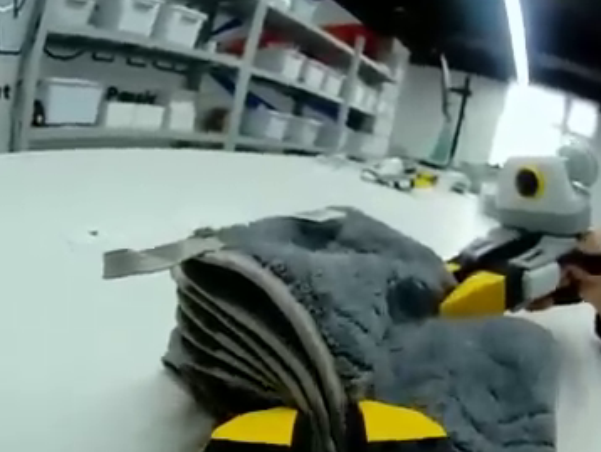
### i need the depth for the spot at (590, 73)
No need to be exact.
That's 340 cm.

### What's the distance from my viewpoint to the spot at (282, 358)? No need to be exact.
Approximately 11 cm.

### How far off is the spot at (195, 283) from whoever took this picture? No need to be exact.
The camera is 13 cm from the spot at (195, 283).

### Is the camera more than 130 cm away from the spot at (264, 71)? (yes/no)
yes

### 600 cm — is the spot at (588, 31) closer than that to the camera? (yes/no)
yes

